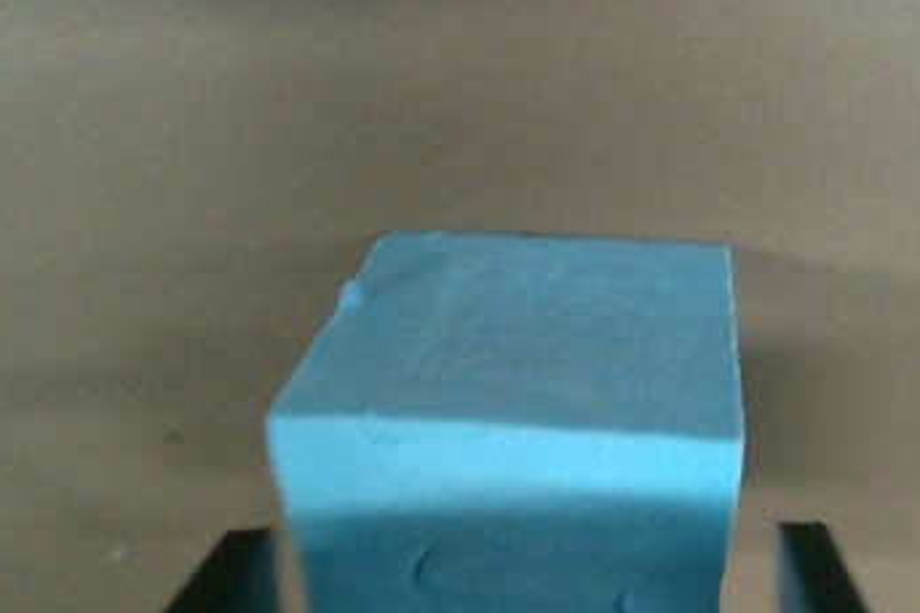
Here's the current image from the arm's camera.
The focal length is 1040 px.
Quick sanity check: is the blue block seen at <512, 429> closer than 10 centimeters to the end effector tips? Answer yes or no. yes
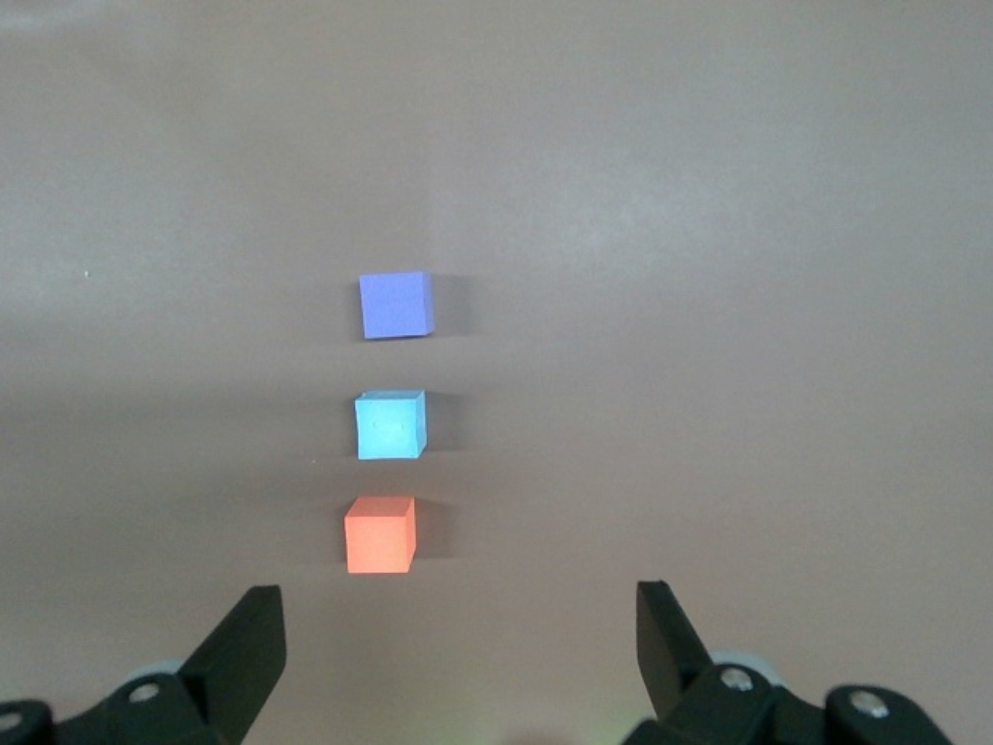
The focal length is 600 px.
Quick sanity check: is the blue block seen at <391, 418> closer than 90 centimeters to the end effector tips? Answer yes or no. yes
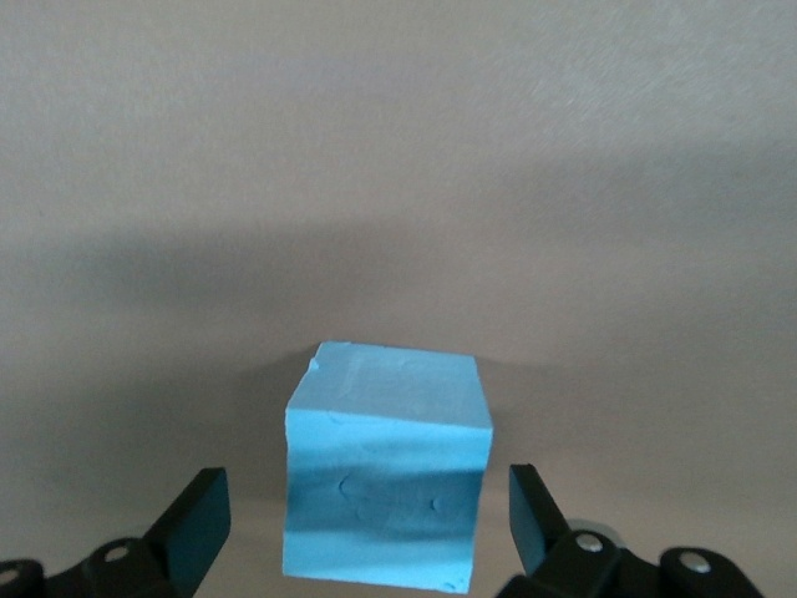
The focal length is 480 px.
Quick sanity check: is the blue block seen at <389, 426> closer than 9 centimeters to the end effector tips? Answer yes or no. yes
